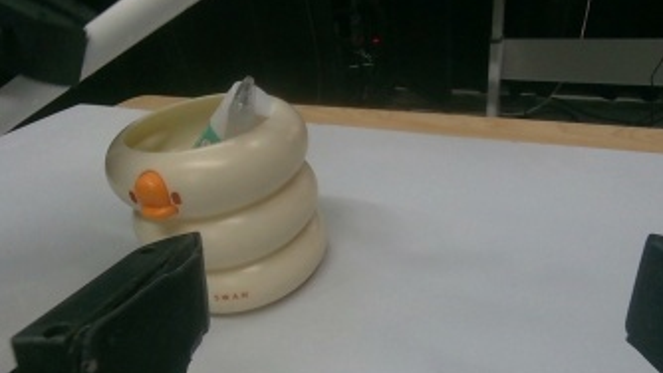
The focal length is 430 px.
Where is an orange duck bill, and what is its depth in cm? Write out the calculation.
Pixel: (153, 197)
Edge pixels: (137, 176), (169, 215)
Span in pixels = √((169 - 137)² + (215 - 176)²) = 50 px
Actual span ≈ 2.1 cm
Depth = focal length · actual span / span in pixels = 430 · 2.1 / 50 = 18.1 cm
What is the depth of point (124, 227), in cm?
33.2
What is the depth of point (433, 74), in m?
1.854
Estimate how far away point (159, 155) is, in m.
0.191
